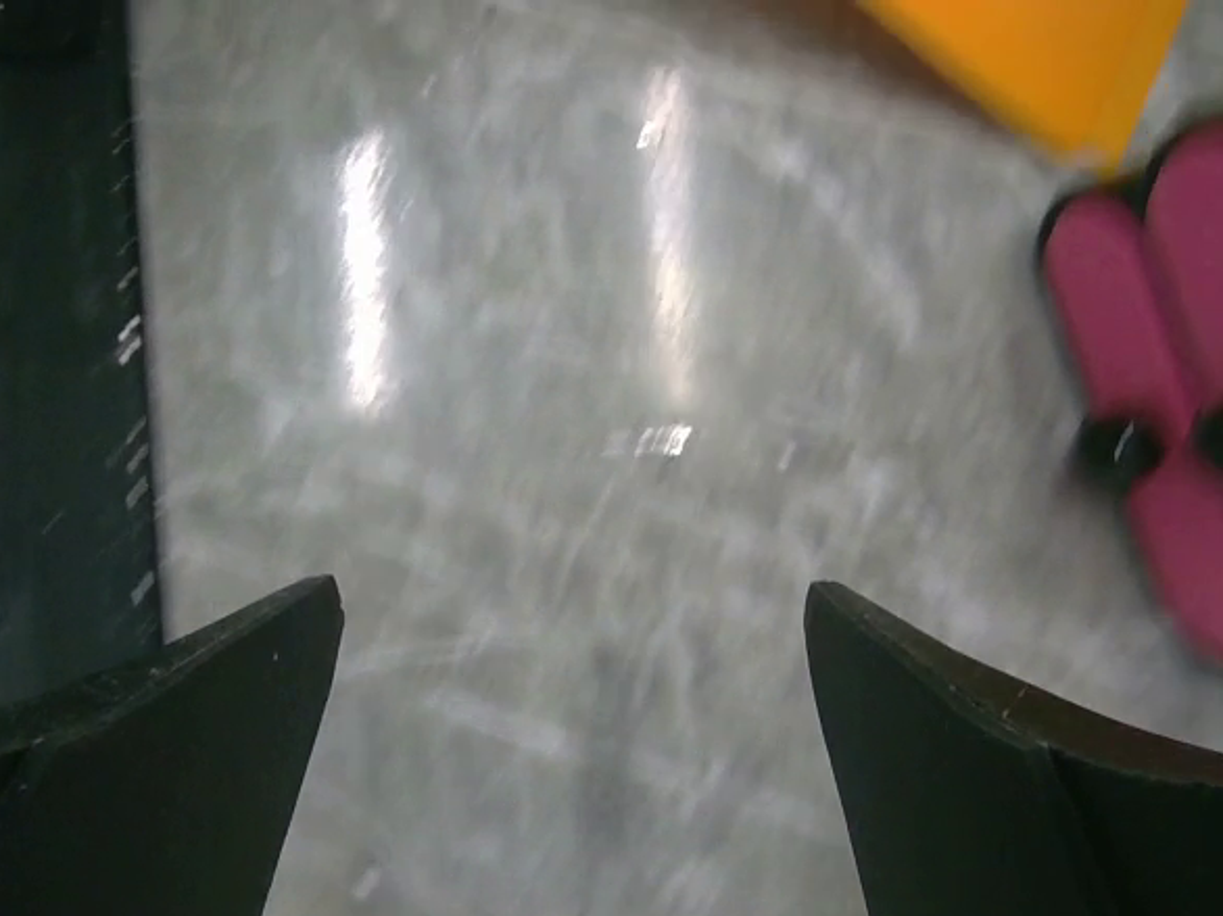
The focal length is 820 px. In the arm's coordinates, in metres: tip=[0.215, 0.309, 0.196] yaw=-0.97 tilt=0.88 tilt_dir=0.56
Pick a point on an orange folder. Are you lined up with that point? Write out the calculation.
Orange folder: pixel (1065, 71)
Spot straight below the gripper: (567, 544)
Offset right in the image ≈ 0.202 m
Offset up in the image ≈ 0.192 m
Image right, in the arm's axes = (cos(yaw), sin(yaw)) = (cos(-0.97), sin(-0.97)) = (0.565, -0.825)
Image up, in the arm's axes = (-sin(yaw), cos(yaw)) = (0.825, 0.565)
Move = offset right * image right + offset up * image up = 0.202 * (0.565, -0.825) + 0.192 * (0.825, 0.565) = (0.273, -0.058) m
New position = tip + move = (0.215, 0.309) + (0.273, -0.058) = (0.488, 0.251) m
Distance to move = sqrt(0.273^2 + (-0.058)^2) = 0.279 m
Lined up (within 0.02 m)? 0.279 >= 0.02, so no
